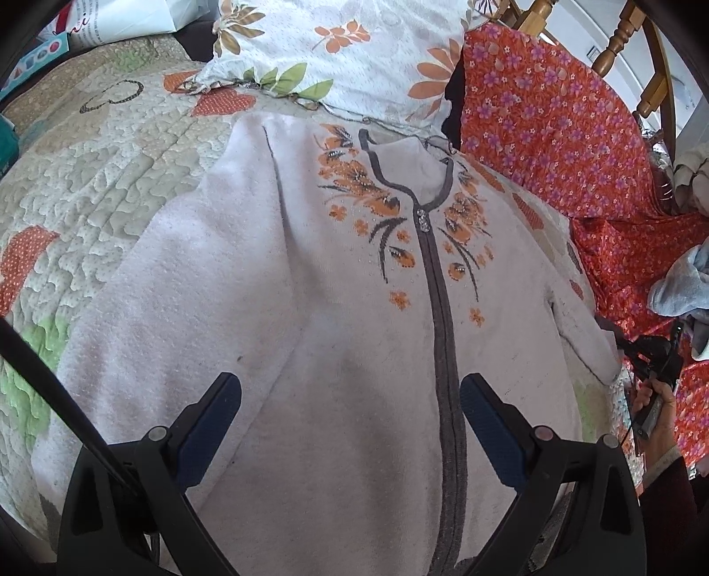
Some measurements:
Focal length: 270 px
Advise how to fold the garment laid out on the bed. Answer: Smooth it flat, fold the sleeves inward over the body, then fold it up from the hem without pulling on the zip.
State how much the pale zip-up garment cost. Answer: Can't tell from the photo.
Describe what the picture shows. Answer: A pale garment with a dark zip front and orange floral decoration lies spread out on a quilted bedspread, with patterned pillows and red floral fabric behind it and a hand holding a black gripper device at the right.
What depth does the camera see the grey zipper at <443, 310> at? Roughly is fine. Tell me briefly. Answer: I'd estimate 22 centimetres.
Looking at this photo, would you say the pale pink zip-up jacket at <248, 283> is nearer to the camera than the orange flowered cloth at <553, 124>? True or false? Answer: true
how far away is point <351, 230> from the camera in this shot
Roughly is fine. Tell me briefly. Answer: Roughly 23 centimetres from the viewpoint.
